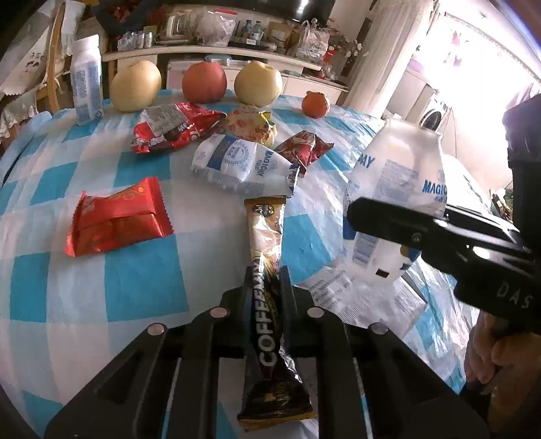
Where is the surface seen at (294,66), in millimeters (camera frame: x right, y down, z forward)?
(191, -1094, 1163)

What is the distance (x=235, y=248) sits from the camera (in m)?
0.142

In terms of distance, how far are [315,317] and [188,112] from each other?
0.210 meters

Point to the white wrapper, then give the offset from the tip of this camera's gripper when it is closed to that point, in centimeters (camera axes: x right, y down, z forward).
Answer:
[241,162], offset (-2.1, -8.4, 3.9)

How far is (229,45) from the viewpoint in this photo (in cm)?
91.9

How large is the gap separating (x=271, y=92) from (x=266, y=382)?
1.146 feet

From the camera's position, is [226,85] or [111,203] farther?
[226,85]

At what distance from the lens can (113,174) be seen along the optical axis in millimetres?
151

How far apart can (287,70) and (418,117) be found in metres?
1.596

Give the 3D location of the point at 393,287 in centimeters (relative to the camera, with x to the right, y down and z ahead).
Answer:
(9.2, 4.9, 12.6)

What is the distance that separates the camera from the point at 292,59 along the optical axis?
109.1 cm

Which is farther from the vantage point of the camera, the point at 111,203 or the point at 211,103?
the point at 211,103

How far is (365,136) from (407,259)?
35.6 cm

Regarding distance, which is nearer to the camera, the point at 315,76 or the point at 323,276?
the point at 323,276

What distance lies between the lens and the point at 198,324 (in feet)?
0.226

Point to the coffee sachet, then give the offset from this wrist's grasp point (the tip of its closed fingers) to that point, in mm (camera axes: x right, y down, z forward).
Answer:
(267,270), offset (0, -7, -19)

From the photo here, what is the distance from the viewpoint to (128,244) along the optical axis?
115 mm

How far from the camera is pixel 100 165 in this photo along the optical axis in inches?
6.01

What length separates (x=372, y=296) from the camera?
0.398ft
